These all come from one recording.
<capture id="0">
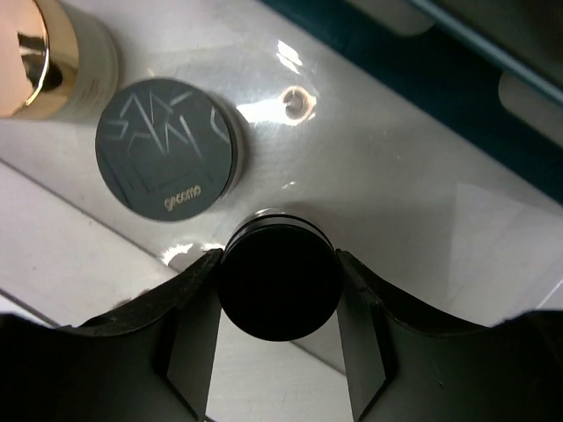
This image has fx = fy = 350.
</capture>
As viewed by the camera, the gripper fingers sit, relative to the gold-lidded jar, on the right.
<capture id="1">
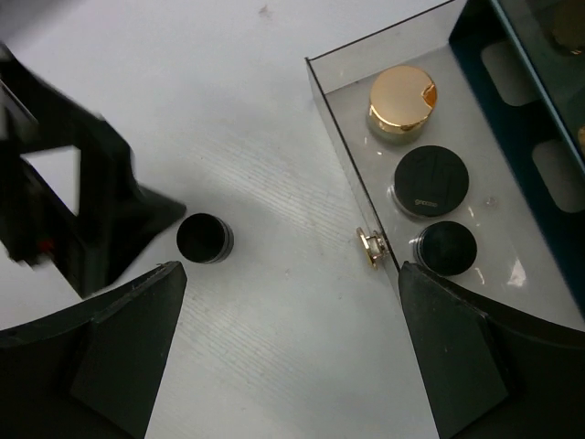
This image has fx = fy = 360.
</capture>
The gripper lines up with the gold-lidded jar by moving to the right.
